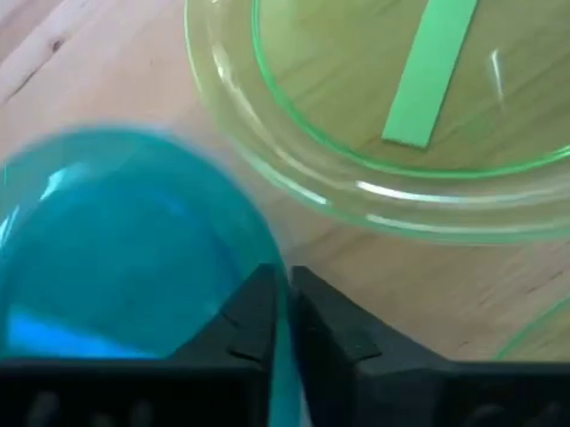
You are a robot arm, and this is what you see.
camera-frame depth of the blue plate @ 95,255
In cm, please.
13.0 centimetres
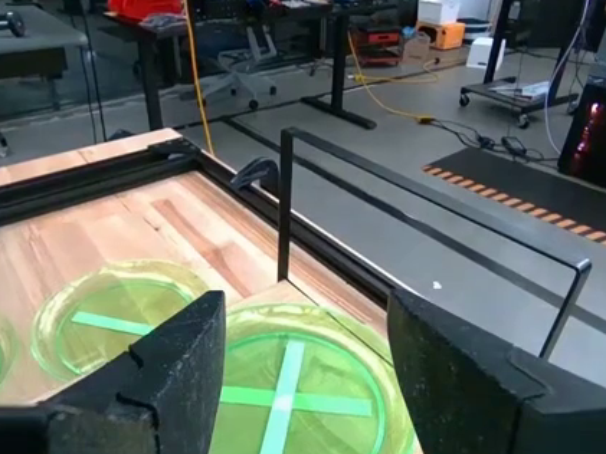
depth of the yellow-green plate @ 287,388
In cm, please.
30.5 centimetres
